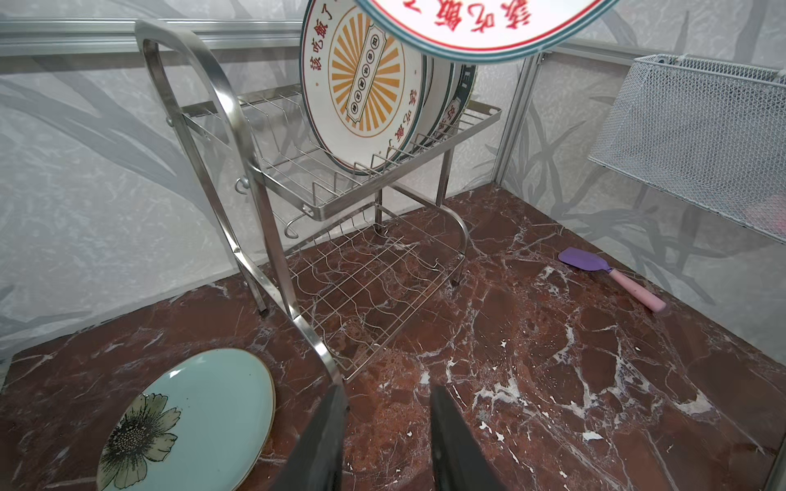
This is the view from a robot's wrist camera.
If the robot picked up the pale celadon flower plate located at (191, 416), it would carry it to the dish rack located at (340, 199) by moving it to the right in the frame.
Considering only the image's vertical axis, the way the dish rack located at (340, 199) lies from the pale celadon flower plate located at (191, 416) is up.
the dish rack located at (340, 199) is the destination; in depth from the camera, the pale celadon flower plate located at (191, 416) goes closer
